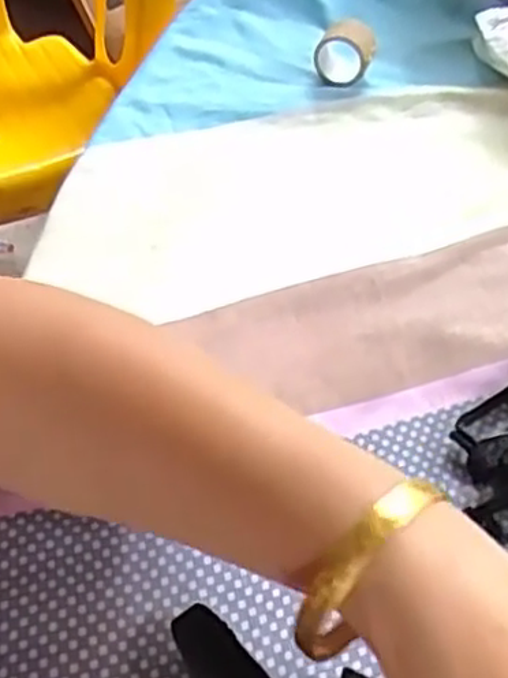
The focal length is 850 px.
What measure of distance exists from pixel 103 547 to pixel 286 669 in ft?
0.261

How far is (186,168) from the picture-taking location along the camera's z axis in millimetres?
500

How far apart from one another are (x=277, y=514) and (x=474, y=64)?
1.445ft

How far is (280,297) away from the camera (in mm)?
407

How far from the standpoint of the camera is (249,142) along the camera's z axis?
51.2 centimetres

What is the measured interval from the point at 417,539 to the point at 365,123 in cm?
36.2

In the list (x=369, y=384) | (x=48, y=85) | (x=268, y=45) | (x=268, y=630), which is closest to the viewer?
(x=268, y=630)

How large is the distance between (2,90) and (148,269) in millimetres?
947

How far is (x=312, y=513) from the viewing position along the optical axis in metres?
0.231

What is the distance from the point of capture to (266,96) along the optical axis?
0.534 meters

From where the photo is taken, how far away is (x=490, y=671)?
18.7 centimetres

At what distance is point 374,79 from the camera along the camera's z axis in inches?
21.56

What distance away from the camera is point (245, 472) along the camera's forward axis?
0.237 metres

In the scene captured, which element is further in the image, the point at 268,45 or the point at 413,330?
the point at 268,45

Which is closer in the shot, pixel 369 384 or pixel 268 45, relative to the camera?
pixel 369 384

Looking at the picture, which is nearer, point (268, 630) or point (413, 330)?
point (268, 630)

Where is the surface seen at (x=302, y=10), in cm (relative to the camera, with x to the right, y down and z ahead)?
(3.3, -22.9, 59.5)

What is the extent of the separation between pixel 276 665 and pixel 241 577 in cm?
3.3

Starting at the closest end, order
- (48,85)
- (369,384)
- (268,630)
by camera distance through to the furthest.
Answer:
(268,630) → (369,384) → (48,85)

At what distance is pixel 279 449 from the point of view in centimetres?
23.4

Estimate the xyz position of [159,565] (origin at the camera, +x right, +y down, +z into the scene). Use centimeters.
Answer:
(-3.6, 8.4, 31.8)

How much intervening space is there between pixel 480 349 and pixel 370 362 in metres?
0.052

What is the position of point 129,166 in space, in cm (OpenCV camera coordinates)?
(-7.3, -10.0, 49.0)
